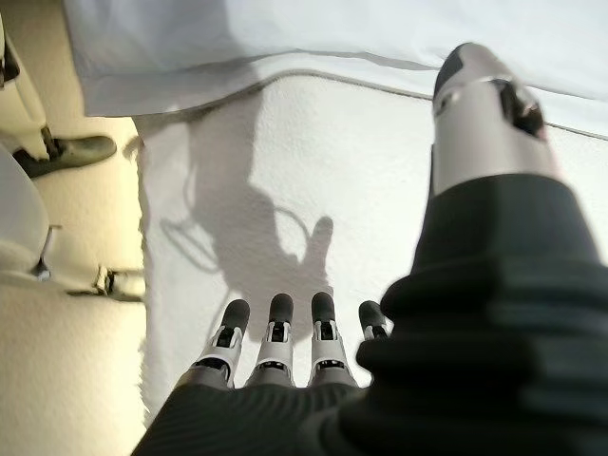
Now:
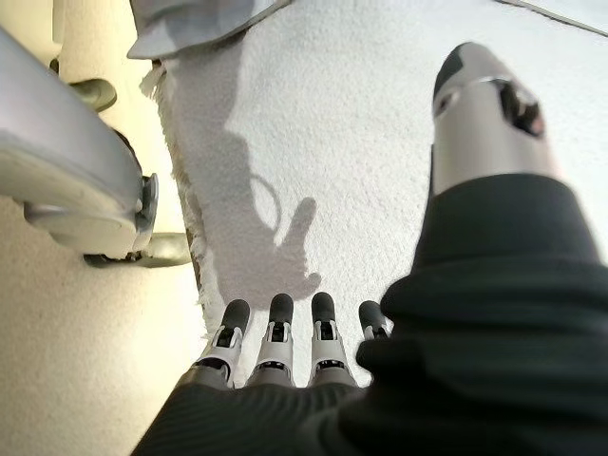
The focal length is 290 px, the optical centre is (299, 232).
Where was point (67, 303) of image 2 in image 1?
[40, 332]
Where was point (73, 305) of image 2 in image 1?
[45, 334]
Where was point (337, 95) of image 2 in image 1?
[266, 174]
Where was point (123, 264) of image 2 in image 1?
[98, 298]
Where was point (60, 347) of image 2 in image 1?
[26, 373]
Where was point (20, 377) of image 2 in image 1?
out of view
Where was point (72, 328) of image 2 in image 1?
[40, 356]
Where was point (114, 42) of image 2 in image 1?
hidden
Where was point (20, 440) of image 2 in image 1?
out of view
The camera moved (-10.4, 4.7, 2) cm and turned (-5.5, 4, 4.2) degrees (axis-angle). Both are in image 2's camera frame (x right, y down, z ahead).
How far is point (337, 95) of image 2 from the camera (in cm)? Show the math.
Same point in image 1: (266, 174)
Lens distortion: small
Without the rotation = (266, 174) rotated by (5.5, -4, -4.2) degrees = (239, 147)
Shift in x = 239 - 337 = -98 px
Pixels from centre = 239 - 299 = -60 px
Depth = (focal length * move right - pixels from centre * move ahead) / shift = (290 * (-10.4) - (-60) * 2) / (-98) = (-3016 - (-120)) / (-98) = -2896 / (-98) = 29.6 cm
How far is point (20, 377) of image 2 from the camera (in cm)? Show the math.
Same point in image 1: out of view, so can't triangulate
Depth ~ 44.7 cm
